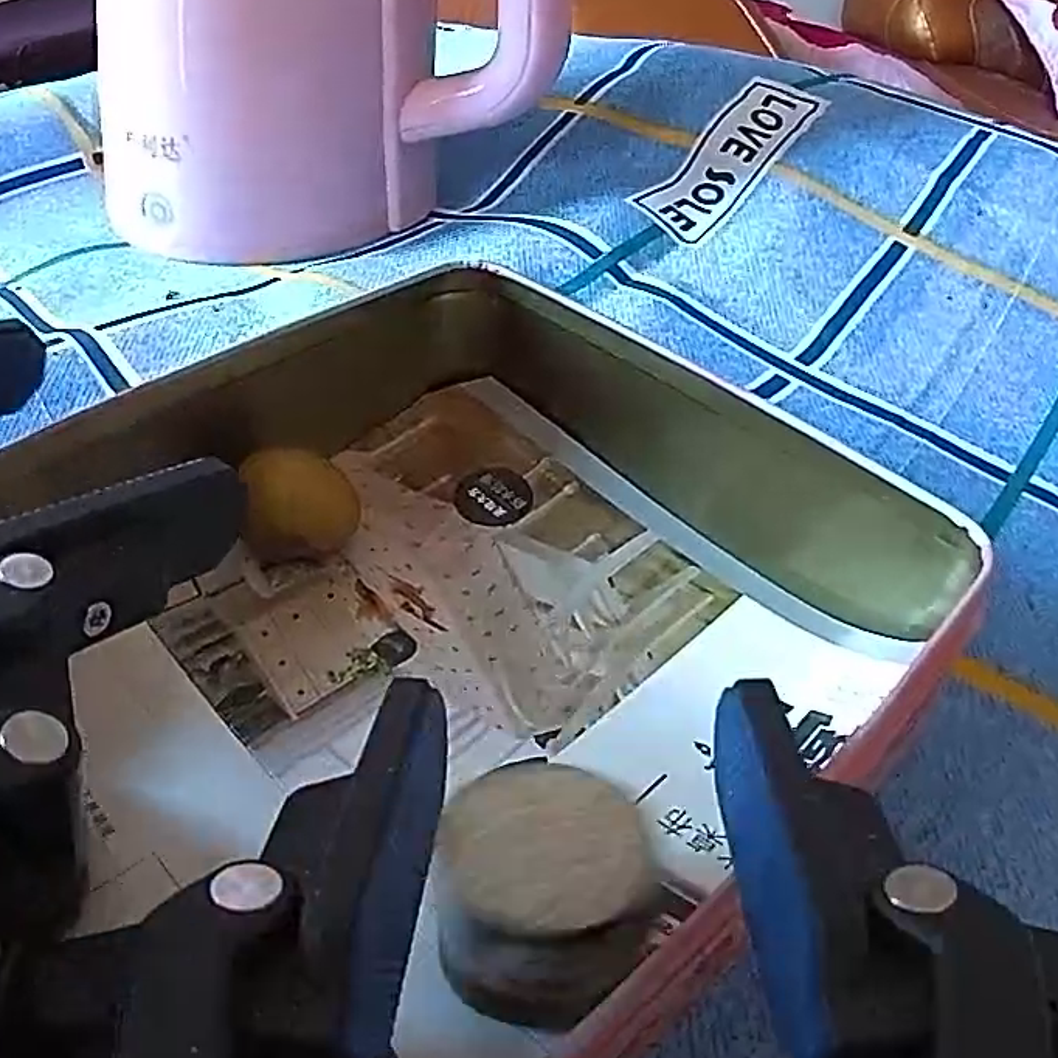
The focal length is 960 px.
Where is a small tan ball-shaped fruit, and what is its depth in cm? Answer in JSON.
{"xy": [298, 500], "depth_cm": 19.8}
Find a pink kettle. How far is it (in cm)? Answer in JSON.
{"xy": [272, 93], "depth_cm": 29.8}
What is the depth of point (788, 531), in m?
0.203
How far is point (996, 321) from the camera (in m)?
0.297
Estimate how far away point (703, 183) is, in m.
0.357
